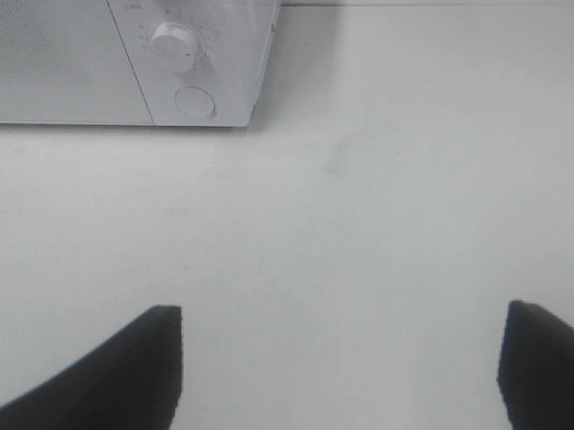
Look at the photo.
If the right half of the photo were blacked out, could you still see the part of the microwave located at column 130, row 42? yes
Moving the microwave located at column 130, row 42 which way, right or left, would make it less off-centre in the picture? right
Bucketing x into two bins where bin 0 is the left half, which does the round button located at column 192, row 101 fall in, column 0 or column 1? column 0
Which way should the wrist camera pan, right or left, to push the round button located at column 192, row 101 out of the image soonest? right
